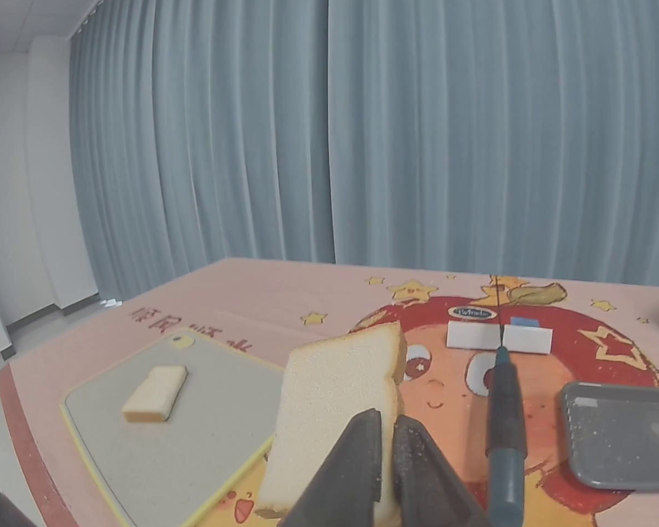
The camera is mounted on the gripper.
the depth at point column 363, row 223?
roughly 110.9 cm
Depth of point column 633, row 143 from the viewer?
roughly 55.6 cm
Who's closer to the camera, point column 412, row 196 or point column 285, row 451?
point column 285, row 451
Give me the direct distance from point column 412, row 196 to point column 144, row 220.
roughly 182.2 cm
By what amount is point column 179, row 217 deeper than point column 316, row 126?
roughly 61.8 cm
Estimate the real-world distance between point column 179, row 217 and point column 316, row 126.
roughly 107.9 cm
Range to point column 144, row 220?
roughly 188.0 cm
